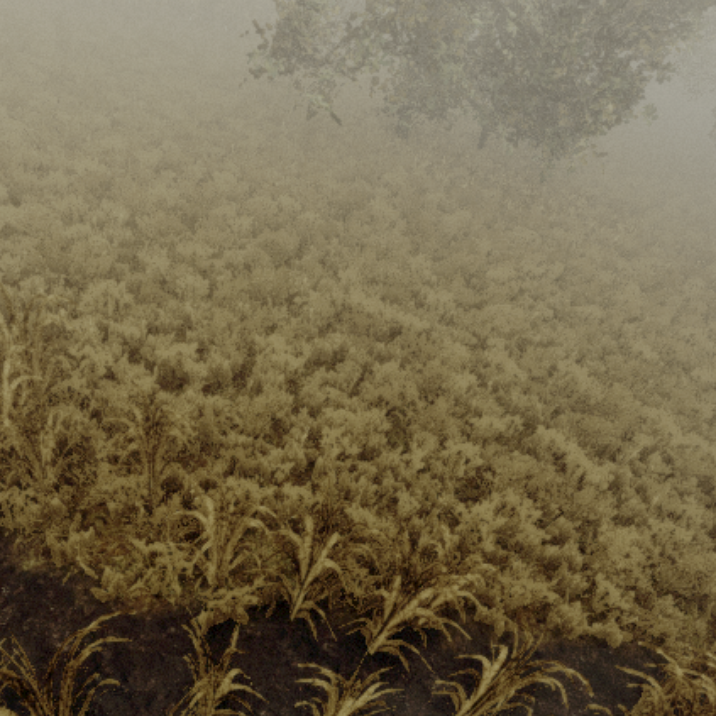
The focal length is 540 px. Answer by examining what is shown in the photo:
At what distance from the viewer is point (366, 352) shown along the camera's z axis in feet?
30.1

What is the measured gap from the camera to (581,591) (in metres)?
6.16

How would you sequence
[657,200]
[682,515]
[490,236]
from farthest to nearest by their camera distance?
[657,200], [490,236], [682,515]

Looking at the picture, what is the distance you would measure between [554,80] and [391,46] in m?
4.55

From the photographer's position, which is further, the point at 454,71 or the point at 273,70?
the point at 454,71

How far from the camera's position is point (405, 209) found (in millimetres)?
14729

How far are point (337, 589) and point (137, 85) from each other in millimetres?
18888

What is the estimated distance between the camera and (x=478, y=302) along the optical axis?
11.1m

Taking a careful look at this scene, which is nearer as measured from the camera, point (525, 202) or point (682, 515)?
point (682, 515)

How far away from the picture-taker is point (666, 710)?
12.5ft

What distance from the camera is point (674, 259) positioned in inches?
671

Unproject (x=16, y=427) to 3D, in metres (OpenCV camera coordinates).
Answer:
(-3.05, 0.63, 4.64)

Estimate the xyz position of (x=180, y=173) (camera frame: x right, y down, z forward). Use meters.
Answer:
(-4.18, -4.23, 13.01)

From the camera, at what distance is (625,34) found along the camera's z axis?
50.2 ft

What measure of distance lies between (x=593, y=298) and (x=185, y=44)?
20786mm

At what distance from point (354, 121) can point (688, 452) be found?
16.2 metres

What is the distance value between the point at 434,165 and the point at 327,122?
393 centimetres

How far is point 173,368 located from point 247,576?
10.6 ft

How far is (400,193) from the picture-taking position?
49.9 ft

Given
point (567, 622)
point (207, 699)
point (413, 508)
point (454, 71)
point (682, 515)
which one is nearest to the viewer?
point (207, 699)

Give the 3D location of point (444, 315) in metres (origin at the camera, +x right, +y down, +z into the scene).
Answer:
(1.67, -0.78, 10.94)

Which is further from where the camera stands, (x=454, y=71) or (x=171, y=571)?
(x=454, y=71)

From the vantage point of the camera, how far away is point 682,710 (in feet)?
14.5
